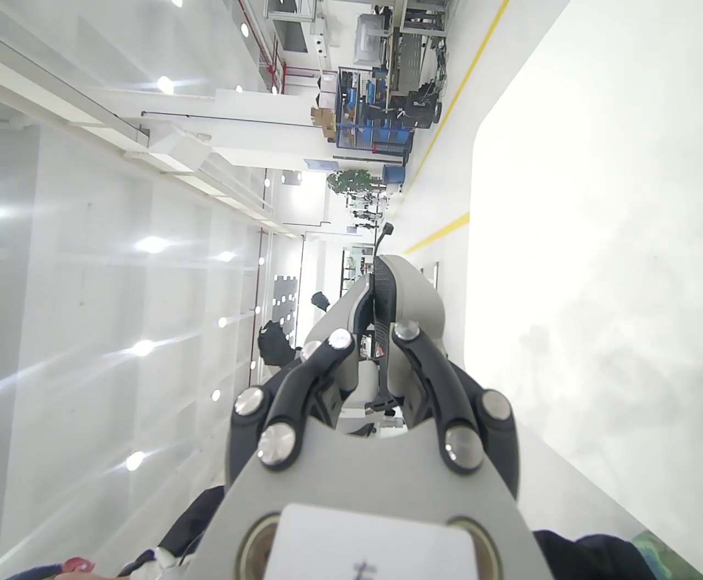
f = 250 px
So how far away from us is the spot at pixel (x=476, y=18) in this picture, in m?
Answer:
2.336 meters
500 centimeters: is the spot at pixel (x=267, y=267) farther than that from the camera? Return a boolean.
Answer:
true
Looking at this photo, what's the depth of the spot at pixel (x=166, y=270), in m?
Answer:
4.669 meters
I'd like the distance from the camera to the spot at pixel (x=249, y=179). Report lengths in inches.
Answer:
258.4 inches
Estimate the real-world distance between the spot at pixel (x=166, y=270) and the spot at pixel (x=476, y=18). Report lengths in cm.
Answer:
596.8 centimeters
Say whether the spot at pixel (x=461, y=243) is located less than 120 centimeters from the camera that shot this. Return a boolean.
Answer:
false
